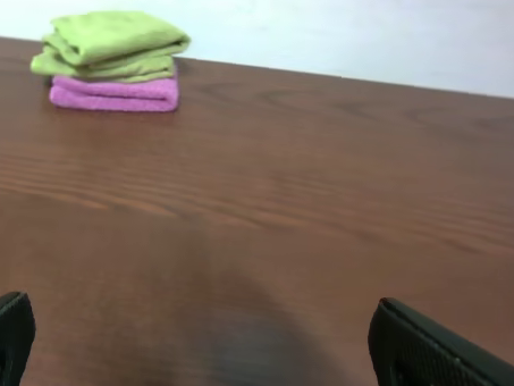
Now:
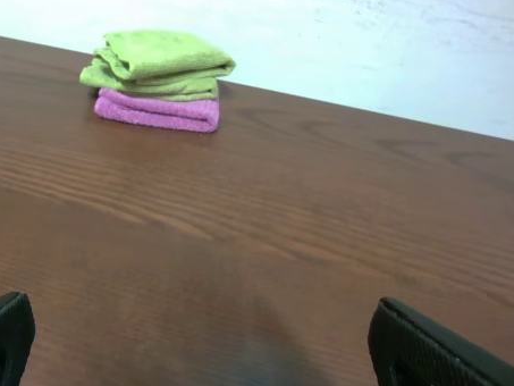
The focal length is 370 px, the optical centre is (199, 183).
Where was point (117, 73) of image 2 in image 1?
[68, 59]
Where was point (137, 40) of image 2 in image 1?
[86, 23]
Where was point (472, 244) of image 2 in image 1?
[428, 196]
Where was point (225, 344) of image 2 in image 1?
[196, 317]
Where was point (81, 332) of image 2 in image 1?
[52, 322]
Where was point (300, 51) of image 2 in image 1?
[255, 21]
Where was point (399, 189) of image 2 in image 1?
[359, 149]
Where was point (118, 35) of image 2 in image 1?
[66, 20]
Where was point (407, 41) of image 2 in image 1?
[359, 2]
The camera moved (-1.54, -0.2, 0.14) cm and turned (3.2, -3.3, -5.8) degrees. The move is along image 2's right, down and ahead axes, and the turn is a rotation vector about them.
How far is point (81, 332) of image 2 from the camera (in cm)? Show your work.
Match in image 1: (52, 322)
Lens distortion: small
Without the rotation = (52, 322) rotated by (-3.2, 3.3, 5.8) degrees = (59, 328)
Parallax in x = 59 - 81 = -22 px
Pixels from centre = 59 - 199 = -140 px
Depth = (focal length * move right - pixels from centre * move ahead) / parallax = (370 * (-1.54) - (-140) * 0.14) / (-22) = (-569.8 - (-19.6)) / (-22) = -550.2 / (-22) = 25.0 cm
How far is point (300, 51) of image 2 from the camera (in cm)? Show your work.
Match in image 1: (255, 21)
Lens distortion: small
Without the rotation = (255, 21) rotated by (-3.2, 3.3, 5.8) degrees = (290, 51)
Parallax in x = 290 - 300 = -10 px
Pixels from centre = 290 - 199 = 91 px
Depth = (focal length * move right - pixels from centre * move ahead) / parallax = (370 * (-1.54) - 91 * 0.14) / (-10) = (-569.8 - 12.74) / (-10) = -582.54 / (-10) = 58.3 cm
